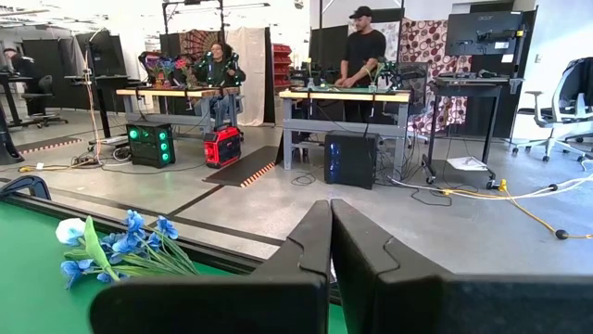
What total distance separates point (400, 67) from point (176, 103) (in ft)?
8.149

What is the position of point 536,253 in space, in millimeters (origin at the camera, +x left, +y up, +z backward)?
(-1450, -533, -1795)

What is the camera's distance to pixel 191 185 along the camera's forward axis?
9.343 feet

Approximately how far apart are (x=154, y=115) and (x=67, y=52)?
2.160 meters

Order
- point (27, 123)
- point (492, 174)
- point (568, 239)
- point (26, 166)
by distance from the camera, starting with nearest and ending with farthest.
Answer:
point (568, 239)
point (492, 174)
point (26, 166)
point (27, 123)

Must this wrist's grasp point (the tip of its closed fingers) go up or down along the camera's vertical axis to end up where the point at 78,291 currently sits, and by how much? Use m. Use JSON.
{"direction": "down", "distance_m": 0.124}

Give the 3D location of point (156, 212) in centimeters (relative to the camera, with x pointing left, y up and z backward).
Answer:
(108.2, -37.0, -232.8)

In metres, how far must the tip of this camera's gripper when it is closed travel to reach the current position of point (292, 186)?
2.689

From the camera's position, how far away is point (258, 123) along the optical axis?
5.052 meters

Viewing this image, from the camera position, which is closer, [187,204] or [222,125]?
[187,204]

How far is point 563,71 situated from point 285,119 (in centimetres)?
323.8

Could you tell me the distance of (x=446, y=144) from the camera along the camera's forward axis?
3.702 metres

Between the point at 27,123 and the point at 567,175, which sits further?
the point at 27,123

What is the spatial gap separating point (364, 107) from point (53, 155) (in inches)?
152.91

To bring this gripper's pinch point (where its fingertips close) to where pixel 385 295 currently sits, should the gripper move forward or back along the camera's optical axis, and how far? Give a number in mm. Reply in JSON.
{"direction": "back", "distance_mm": 53}

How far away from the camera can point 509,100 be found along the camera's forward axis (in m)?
3.664

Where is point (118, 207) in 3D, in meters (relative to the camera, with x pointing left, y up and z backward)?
(1.435, -0.341, -2.421)

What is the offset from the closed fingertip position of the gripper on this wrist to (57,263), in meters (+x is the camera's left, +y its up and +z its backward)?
(0.318, -0.108, -0.277)

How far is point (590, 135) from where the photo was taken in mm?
3512

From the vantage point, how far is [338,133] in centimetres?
268.8

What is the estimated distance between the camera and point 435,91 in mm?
2722

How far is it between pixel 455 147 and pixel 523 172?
724 millimetres

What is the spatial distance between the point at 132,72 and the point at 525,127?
5.183 m

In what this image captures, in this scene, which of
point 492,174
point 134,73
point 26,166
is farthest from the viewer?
point 134,73

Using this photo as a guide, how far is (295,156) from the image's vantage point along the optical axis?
341.8 centimetres

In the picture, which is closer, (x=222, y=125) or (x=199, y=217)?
(x=199, y=217)

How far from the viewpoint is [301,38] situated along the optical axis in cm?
467.4
